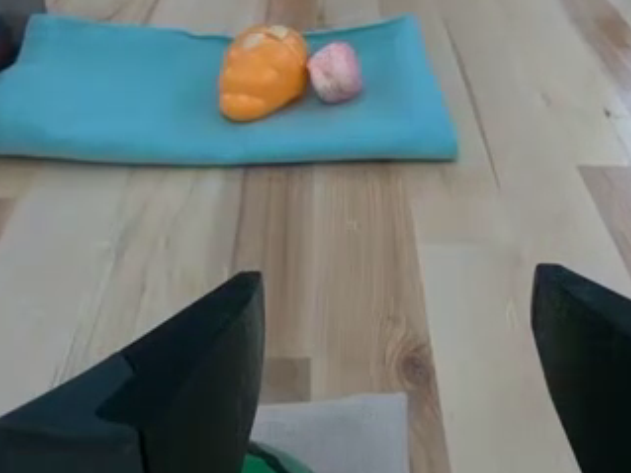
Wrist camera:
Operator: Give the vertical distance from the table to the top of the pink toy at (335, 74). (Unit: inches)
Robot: It reaches 1.4 in.
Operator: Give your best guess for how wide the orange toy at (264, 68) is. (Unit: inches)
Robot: About 1.7 in, judging by the image.
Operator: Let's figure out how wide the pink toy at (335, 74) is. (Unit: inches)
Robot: About 1.1 in, judging by the image.
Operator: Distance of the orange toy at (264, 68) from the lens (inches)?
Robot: 12.7 in from the camera.
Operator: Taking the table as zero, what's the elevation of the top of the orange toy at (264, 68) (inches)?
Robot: Its top is 1.6 in up.
